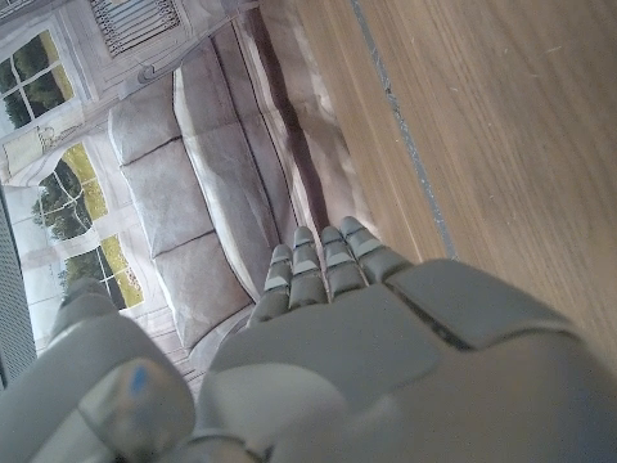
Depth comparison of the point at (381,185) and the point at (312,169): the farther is the point at (312,169).
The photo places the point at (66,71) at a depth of 637 millimeters.
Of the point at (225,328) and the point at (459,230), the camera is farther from the point at (225,328).
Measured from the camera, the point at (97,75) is 640 millimeters away.
